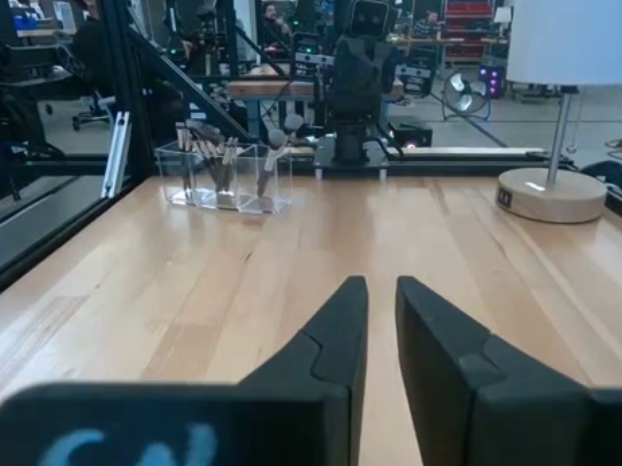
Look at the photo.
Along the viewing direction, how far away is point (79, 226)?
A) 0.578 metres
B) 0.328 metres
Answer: A)
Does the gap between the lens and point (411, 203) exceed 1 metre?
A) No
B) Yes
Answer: A)
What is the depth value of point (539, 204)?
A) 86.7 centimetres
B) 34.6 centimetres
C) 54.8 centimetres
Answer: C)
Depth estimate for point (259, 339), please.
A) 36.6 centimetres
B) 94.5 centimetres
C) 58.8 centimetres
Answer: A)
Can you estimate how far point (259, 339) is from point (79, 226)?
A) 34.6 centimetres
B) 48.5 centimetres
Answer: A)
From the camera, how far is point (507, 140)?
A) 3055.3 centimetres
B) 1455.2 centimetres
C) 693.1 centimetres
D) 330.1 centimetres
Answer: D)
